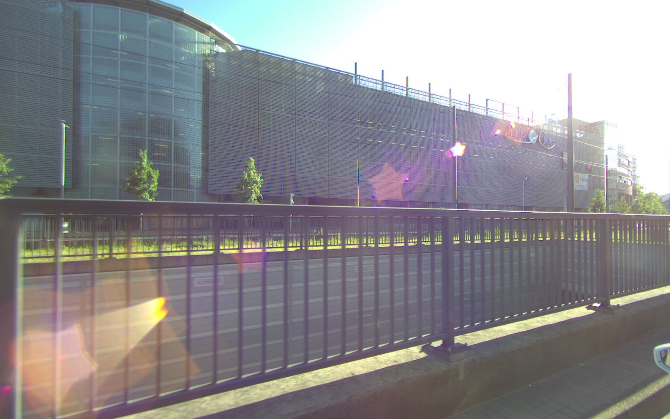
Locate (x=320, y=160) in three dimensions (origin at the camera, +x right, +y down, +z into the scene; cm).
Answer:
(-255, -746, 5204)

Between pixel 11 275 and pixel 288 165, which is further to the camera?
pixel 288 165

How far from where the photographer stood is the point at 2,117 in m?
34.1

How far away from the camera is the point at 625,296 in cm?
418

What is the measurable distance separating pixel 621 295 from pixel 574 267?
1420mm

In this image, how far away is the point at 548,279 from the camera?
3.26 m

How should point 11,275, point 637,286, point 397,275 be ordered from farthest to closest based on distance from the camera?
1. point 397,275
2. point 11,275
3. point 637,286

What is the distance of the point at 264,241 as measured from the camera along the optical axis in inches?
706

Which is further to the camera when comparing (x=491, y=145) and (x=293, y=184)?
(x=491, y=145)

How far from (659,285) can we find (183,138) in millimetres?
44016

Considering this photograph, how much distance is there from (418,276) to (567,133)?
44.6 feet

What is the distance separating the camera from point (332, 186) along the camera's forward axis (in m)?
53.1

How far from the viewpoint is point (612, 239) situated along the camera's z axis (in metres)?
4.01

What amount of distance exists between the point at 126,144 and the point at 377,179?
115 ft

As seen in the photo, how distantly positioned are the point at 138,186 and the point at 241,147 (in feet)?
57.1

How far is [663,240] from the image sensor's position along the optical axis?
4734mm

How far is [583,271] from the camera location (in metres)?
3.56

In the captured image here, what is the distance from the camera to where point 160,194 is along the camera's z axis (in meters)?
39.5

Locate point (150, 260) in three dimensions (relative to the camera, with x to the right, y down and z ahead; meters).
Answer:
(-4.59, 1.14, 8.42)

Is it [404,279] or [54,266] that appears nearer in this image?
[54,266]

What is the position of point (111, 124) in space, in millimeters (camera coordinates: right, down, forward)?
(-24552, -9105, 37281)

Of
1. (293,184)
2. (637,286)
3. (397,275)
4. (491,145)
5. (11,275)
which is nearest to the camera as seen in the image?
(637,286)

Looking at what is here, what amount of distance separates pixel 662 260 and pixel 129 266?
10.1 metres
